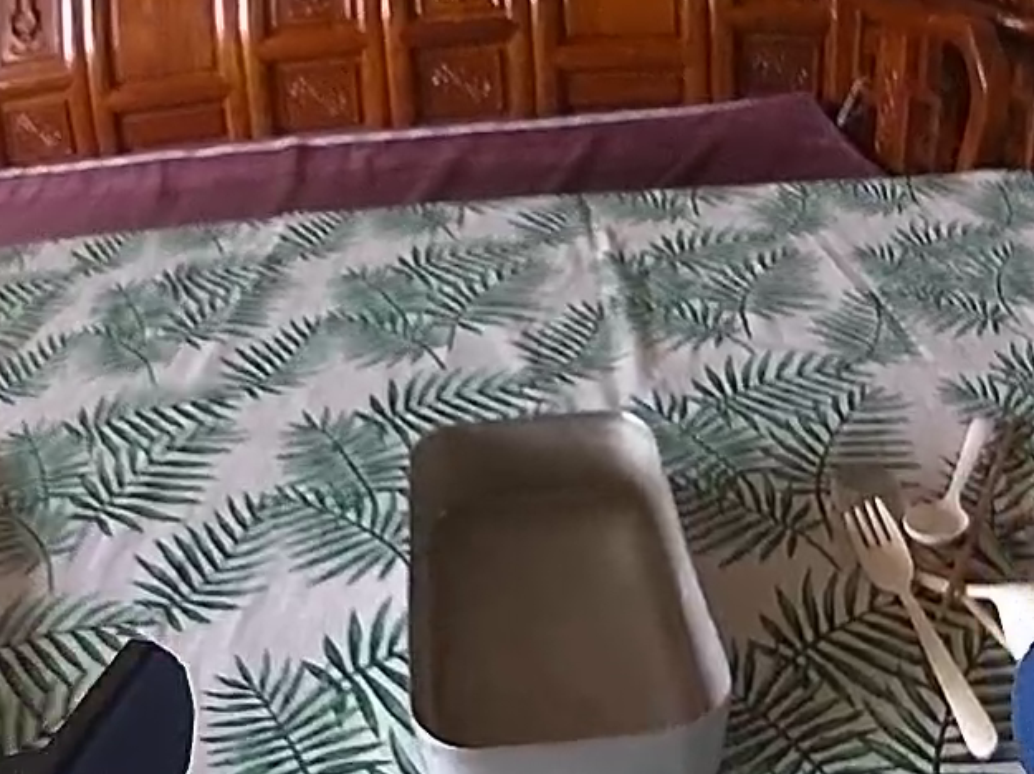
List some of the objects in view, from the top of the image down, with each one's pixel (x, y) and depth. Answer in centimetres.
1. white spoon: [940, 523], 50.8 cm
2. silver fork: [885, 558], 49.2 cm

